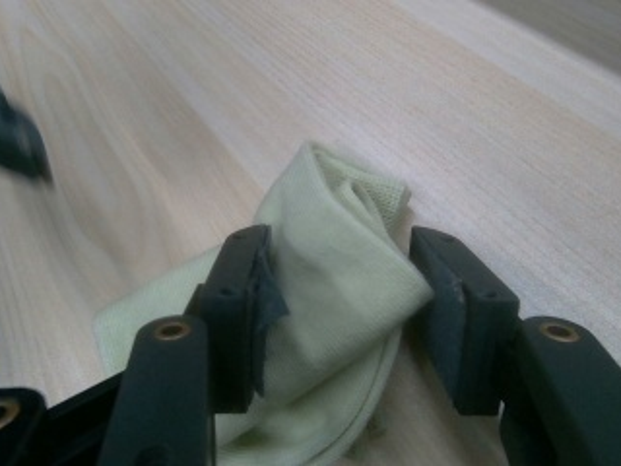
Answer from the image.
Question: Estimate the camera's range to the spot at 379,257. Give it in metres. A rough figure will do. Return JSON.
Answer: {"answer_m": 0.08}

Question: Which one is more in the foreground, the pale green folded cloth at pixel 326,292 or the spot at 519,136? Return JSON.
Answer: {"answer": "pale green folded cloth at pixel 326,292"}

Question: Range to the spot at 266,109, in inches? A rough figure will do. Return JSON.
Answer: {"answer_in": 6}

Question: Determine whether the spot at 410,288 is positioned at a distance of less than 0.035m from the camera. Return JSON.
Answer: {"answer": false}

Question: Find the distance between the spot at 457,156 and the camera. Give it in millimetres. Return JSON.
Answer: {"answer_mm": 123}

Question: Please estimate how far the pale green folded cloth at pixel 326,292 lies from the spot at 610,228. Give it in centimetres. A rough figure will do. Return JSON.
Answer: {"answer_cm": 8}

